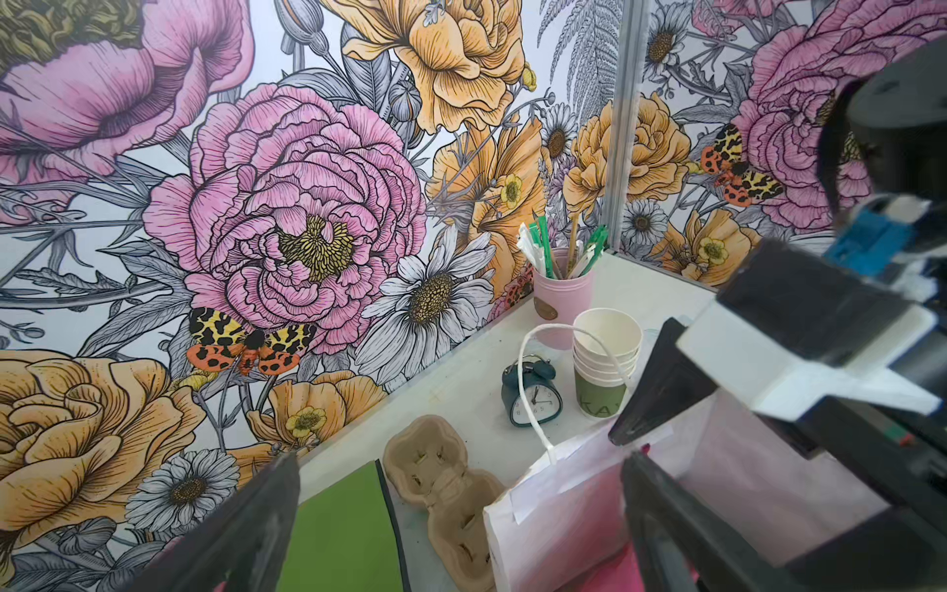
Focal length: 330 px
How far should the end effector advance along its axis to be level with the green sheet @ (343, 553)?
Roughly 0.154 meters ahead of the tips.
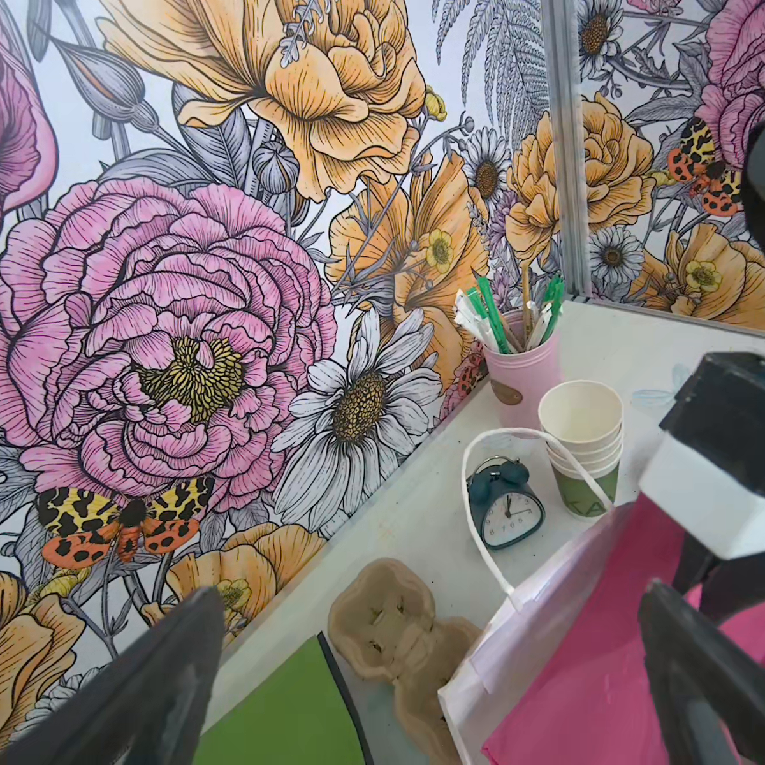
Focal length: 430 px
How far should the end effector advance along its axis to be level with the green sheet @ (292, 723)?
Roughly 0.161 meters ahead of the tips.
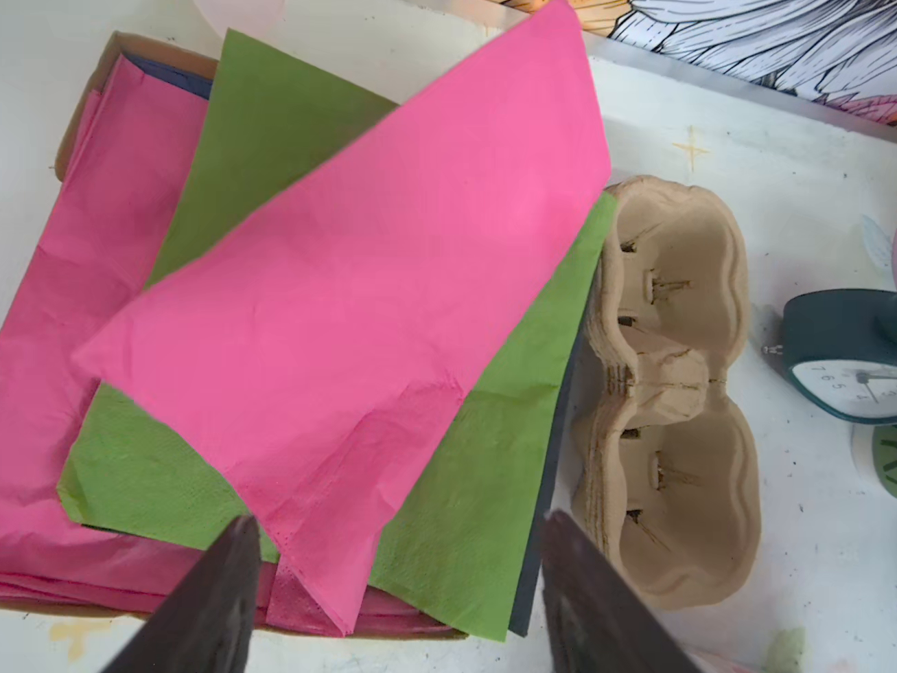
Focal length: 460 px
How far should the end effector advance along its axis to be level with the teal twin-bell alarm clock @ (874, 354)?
Roughly 0.175 meters ahead of the tips.
